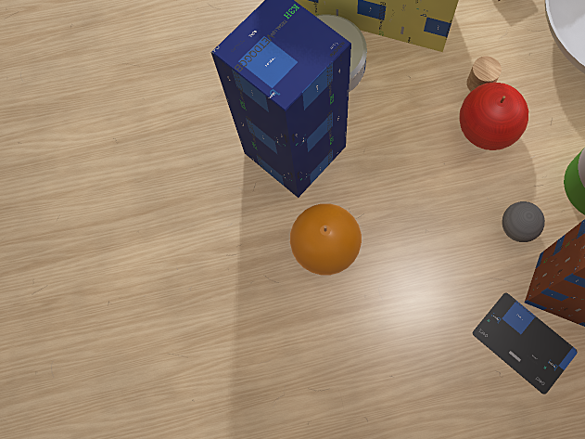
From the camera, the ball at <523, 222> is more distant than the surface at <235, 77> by 4 inches.
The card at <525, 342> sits 23 inches from the camera.
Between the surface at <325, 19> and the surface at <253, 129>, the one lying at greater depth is the surface at <325, 19>.
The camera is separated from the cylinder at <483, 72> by 26 inches.
